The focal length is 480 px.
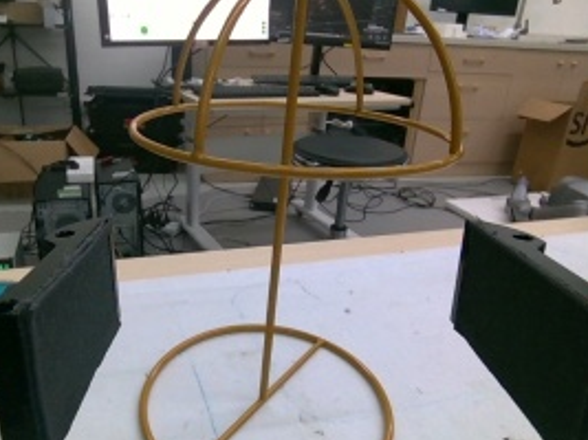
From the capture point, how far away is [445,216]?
8.625 ft

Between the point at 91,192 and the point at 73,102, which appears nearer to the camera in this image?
the point at 91,192

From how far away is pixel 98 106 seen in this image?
2.67 metres

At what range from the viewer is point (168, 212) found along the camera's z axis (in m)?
2.21

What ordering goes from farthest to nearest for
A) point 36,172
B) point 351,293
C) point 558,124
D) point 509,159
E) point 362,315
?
point 509,159 → point 558,124 → point 36,172 → point 351,293 → point 362,315

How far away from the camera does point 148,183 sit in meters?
2.77

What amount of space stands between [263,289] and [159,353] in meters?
0.13

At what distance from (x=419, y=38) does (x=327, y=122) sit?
1.00 metres

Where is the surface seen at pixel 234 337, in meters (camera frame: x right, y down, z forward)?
(-0.047, 0.092, 0.370)

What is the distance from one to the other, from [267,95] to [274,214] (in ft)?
2.86

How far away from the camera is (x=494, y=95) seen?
3100 mm

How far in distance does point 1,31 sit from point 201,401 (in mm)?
3233

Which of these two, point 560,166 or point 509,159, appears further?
point 509,159

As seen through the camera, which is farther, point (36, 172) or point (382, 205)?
point (382, 205)

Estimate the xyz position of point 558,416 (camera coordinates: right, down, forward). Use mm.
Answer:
(40, 30, 77)

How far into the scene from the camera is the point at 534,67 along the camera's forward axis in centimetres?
309.2

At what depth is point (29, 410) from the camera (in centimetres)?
6.3

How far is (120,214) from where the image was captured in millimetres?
1694

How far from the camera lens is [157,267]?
1.540ft

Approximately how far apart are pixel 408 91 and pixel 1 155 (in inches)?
92.48

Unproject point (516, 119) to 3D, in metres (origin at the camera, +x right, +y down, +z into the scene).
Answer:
(1.399, -0.636, 3.205)

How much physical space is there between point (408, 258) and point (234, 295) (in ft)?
0.68

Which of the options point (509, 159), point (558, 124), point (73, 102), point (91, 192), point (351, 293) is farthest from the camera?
point (509, 159)
